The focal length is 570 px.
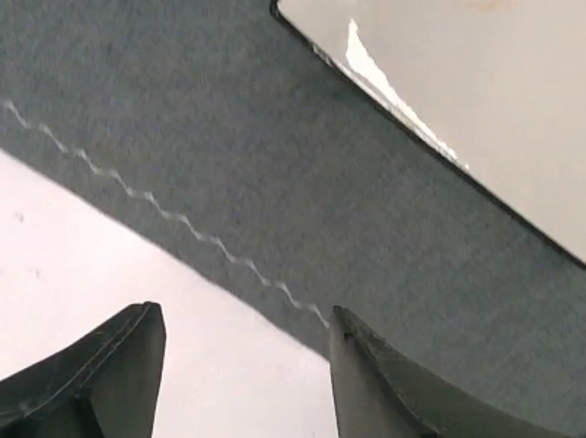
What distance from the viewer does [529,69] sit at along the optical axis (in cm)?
29.1

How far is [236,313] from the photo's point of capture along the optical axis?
0.33m

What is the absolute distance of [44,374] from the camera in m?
0.09

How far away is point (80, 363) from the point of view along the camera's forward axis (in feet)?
0.31

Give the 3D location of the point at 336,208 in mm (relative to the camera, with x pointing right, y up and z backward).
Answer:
(23, 5, -315)

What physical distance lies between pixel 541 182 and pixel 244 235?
160 mm

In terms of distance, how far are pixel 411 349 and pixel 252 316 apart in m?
0.10

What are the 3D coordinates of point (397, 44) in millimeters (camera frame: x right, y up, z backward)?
(51, 86, -288)

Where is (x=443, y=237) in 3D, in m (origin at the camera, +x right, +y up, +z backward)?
(0.083, -0.011, -0.321)

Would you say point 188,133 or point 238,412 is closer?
point 188,133

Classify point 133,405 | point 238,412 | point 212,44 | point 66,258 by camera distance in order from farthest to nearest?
point 238,412 > point 66,258 > point 212,44 > point 133,405

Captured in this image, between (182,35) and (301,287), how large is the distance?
15.0 cm

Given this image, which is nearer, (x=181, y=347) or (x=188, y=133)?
(x=188, y=133)

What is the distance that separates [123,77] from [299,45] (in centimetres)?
9.2

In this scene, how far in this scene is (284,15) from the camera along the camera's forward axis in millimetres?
276

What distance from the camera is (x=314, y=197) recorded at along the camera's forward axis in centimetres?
31.4

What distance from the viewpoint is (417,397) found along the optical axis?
3.32 inches

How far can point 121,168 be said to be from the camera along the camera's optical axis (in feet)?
1.01

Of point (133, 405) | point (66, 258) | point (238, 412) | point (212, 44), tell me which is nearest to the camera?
point (133, 405)

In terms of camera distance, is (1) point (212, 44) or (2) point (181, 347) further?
(2) point (181, 347)

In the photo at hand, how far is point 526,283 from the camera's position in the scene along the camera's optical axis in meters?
0.33

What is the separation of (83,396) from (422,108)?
248mm

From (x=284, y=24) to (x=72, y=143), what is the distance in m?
0.13
